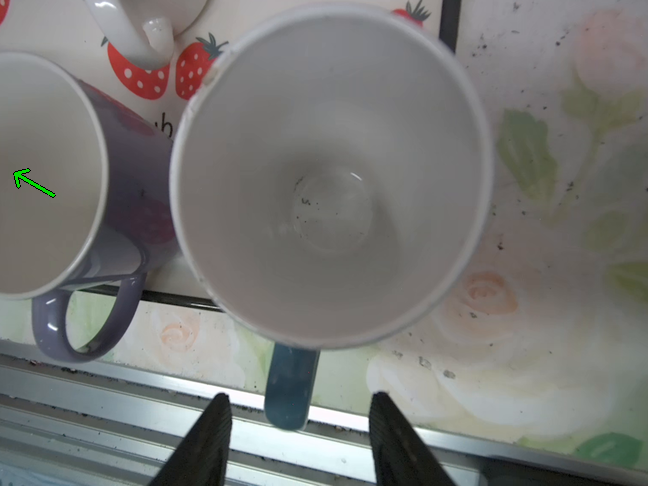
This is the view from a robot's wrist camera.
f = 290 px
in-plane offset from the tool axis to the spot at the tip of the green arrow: left 137 millimetres, up 54 millimetres
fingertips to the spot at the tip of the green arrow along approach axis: 80 millimetres
